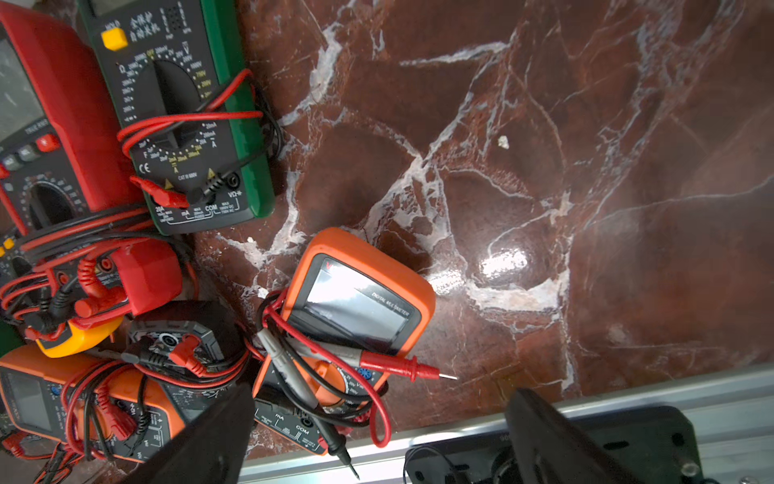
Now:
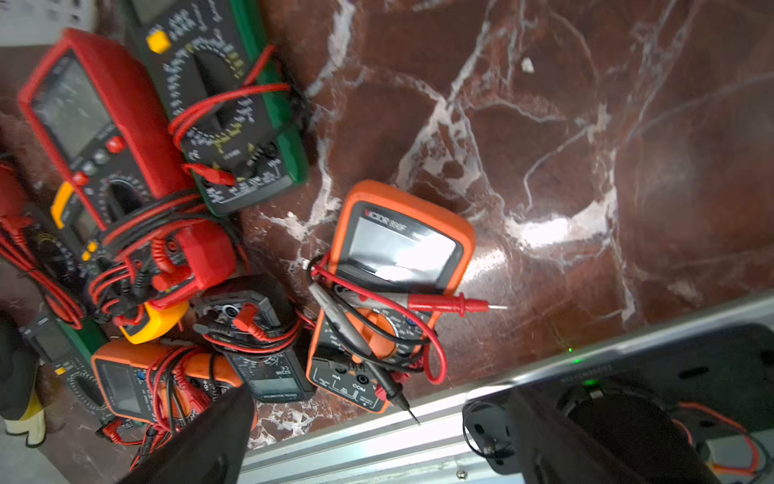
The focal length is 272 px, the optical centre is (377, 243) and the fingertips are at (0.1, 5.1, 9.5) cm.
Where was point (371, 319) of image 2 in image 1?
[320, 370]
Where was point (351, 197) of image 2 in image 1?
[313, 248]
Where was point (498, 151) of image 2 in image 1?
[466, 215]
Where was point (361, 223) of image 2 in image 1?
[321, 275]
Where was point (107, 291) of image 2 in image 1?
[21, 299]
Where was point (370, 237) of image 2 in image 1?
[329, 289]
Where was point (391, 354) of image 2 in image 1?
[338, 403]
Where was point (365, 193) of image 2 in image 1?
[327, 246]
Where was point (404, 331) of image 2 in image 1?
[354, 384]
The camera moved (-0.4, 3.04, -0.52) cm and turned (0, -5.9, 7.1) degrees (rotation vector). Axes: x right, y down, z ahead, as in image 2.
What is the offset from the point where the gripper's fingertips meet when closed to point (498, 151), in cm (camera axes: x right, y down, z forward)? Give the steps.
In image 1: (466, 215)
Lens distortion: small, but non-square pixels can throw off triangulation
Depth by eye ≈ 17.4 cm
Right of the camera ≈ 7.7 cm
Down from the camera ≈ -5.5 cm
From the fingertips = (right, down, depth) − fingertips = (7.7, -5.5, 17.4) − (0.1, 5.1, 9.5) = (7.6, -10.6, 7.9) cm
Would closing now pinch that exact spot? no
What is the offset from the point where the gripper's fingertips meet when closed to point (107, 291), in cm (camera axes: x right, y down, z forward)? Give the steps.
In image 1: (21, 299)
Lens distortion: small
Corrected for the turn = (21, 299) rotated by (0, 5.9, -7.1) degrees = (96, 330)
Disparity in y = 330 − 291 = 39 px
Pixels from centre = 330 − 243 = 87 px
Depth = (focal length × move down − pixels from centre × move ahead) ÷ disparity = (272 × 3.04 − 87 × (-0.52)) ÷ 39 = (826.88 − (-45.24)) ÷ 39 = 872.12 ÷ 39 = 22.4 cm
Right of the camera ≈ -22.3 cm
Down from the camera ≈ 3.7 cm
From the fingertips = (right, down, depth) − fingertips = (-22.3, 3.7, 22.4) − (0.1, 5.1, 9.5) = (-22.4, -1.4, 12.9) cm
Would closing now pinch that exact spot? no
